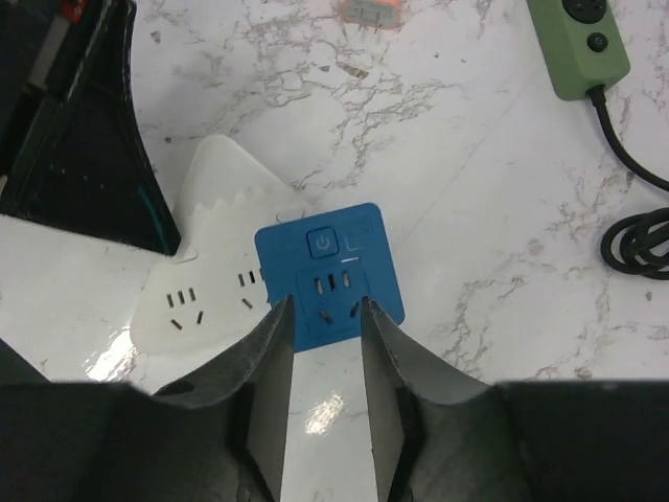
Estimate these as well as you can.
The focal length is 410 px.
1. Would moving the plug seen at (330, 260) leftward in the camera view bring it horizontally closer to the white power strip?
yes
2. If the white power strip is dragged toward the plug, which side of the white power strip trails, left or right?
left
